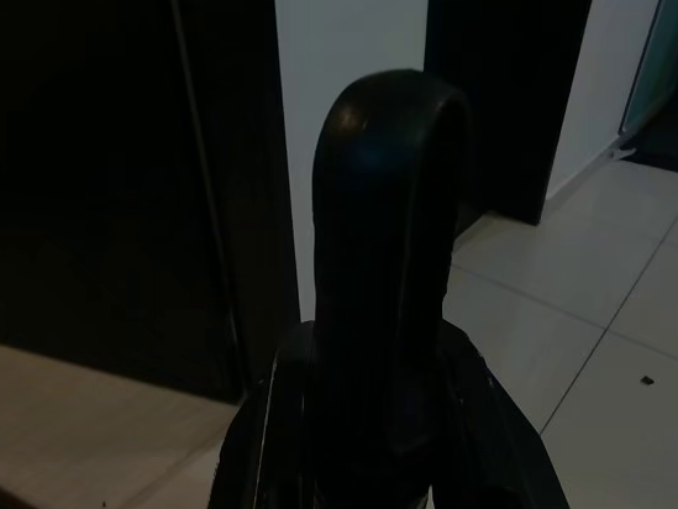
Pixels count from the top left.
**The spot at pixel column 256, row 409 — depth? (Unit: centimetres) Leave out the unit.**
7.5

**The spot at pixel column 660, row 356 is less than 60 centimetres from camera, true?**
no

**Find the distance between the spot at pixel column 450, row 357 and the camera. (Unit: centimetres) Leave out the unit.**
8.2

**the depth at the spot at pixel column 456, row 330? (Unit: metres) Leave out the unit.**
0.090

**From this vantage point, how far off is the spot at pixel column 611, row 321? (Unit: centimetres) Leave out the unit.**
114.9

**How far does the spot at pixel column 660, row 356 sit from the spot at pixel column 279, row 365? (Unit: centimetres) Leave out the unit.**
121.4

